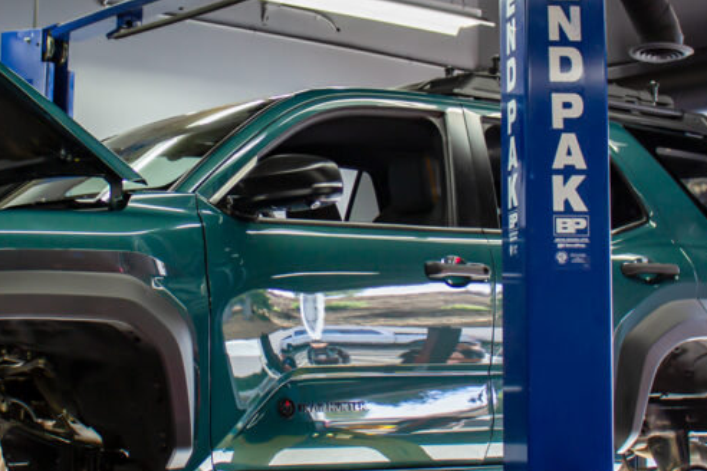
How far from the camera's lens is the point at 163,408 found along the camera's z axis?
3.64 metres

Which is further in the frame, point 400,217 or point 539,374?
point 400,217

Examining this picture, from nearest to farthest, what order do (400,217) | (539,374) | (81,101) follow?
(539,374) → (400,217) → (81,101)

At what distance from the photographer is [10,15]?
962 cm

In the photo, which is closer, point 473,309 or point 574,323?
point 574,323

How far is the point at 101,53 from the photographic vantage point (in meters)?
9.94

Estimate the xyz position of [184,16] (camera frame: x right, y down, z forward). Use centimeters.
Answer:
(-81, -105, 591)

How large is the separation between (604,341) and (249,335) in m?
1.09

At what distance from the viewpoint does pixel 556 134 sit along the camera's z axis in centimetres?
335

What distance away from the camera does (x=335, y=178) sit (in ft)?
11.9

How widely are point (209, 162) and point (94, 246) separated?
62 cm

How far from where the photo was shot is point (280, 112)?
14.0ft

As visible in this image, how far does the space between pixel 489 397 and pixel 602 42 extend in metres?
1.50

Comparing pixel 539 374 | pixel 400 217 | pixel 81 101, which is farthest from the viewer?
pixel 81 101

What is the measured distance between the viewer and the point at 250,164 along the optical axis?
407 cm

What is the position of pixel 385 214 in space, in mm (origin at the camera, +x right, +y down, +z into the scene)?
(134, -89, 5263)

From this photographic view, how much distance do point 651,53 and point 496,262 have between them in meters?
5.42

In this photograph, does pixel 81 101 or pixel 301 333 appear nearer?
pixel 301 333

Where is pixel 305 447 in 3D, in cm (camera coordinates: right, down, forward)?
(-15, 66, 395)

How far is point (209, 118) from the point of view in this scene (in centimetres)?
458

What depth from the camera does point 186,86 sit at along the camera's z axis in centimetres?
1046

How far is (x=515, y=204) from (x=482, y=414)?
4.02ft

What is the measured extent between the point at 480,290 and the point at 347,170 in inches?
53.1
